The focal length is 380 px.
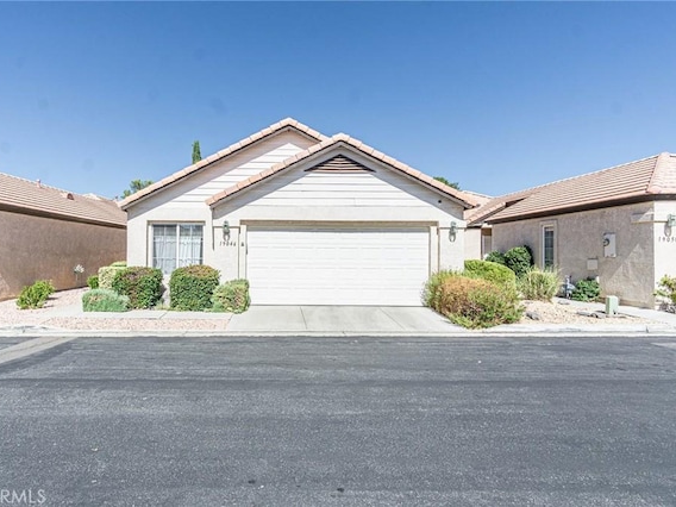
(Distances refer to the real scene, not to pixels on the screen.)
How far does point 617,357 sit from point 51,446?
8.54 m

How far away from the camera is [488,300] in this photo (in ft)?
31.1

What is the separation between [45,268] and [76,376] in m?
11.9

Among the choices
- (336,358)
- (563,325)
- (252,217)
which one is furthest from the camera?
(252,217)

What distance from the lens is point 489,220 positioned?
2014 centimetres

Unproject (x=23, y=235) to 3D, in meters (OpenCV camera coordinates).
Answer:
(-11.49, -0.68, 13.45)

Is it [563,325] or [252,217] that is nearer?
[563,325]

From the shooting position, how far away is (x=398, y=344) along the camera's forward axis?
7839mm

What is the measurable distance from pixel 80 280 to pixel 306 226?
12115 mm

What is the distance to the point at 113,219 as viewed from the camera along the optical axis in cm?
1974

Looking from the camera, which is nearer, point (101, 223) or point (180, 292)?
point (180, 292)

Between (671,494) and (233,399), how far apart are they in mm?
4338

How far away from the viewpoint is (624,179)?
14.1m

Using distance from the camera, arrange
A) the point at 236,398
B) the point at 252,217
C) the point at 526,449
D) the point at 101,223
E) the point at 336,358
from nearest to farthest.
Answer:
1. the point at 526,449
2. the point at 236,398
3. the point at 336,358
4. the point at 252,217
5. the point at 101,223

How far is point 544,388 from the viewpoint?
214 inches

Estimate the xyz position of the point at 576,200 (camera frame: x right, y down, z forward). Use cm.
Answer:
(911, -203, 1488)

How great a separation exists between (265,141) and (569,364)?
11.5 meters

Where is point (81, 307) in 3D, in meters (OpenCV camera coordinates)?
(-7.79, 1.64, 11.24)

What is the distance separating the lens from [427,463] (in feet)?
11.4

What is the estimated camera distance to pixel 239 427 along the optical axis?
4.06 m

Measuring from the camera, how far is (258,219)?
11917 millimetres

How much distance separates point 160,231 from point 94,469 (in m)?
10.2

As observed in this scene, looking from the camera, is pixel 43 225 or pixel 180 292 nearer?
pixel 180 292
